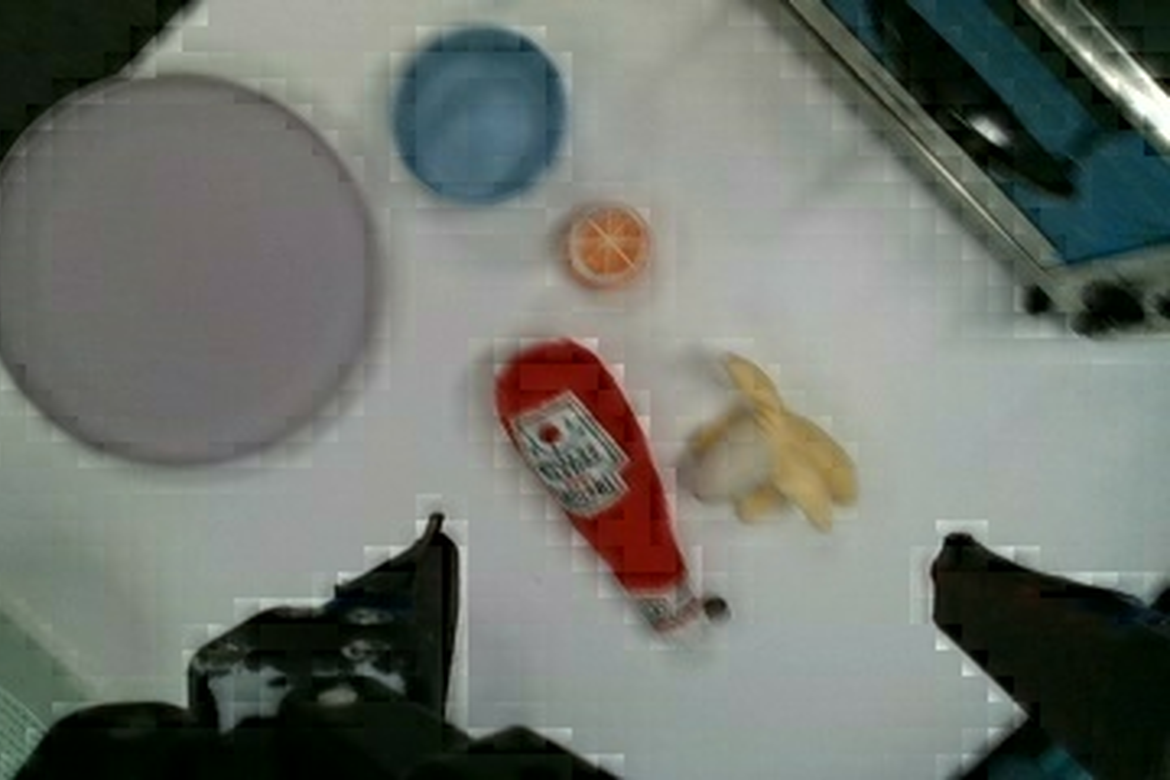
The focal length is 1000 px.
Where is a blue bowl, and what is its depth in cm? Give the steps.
Location: (479, 99)
Opposite edges: (394, 115), (563, 115)
Apparent size = 563 - 394 = 169 px
True size ≈ 10.3 cm
Depth = focal length * true size / apparent size = 1000 * 10.3 / 169 = 60.9 cm
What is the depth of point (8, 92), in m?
1.311
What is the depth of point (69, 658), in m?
0.632
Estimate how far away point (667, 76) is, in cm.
63.2
